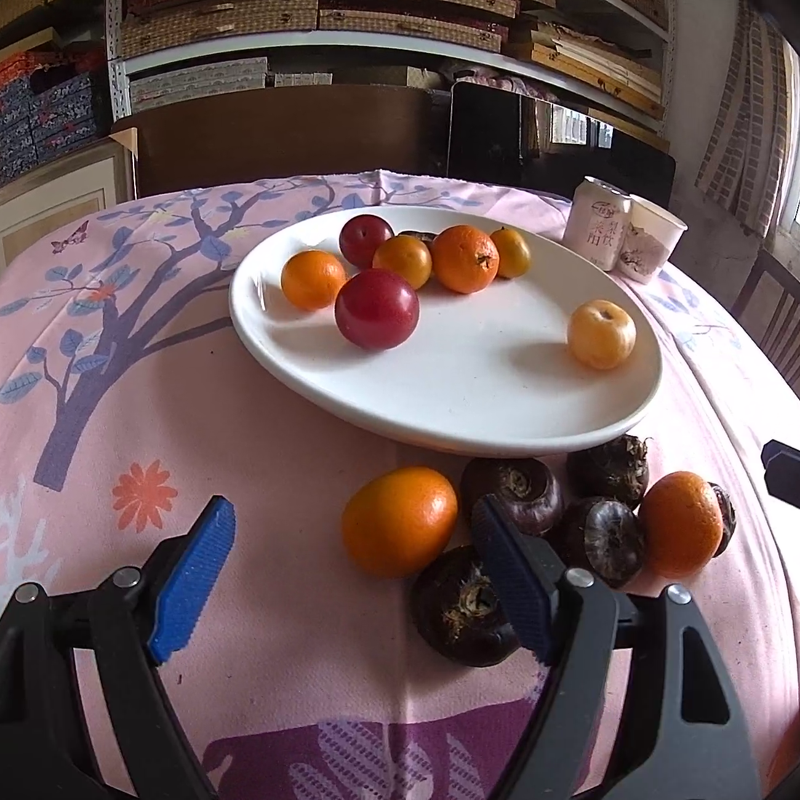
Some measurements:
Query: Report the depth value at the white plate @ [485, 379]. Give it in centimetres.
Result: 18.1cm.
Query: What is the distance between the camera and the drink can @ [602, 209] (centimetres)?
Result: 26.7cm.
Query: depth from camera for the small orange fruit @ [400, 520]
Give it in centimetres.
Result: 10.6cm.
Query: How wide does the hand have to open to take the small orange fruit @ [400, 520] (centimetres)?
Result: 3.9cm.
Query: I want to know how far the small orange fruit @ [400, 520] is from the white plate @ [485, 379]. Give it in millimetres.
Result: 103mm.
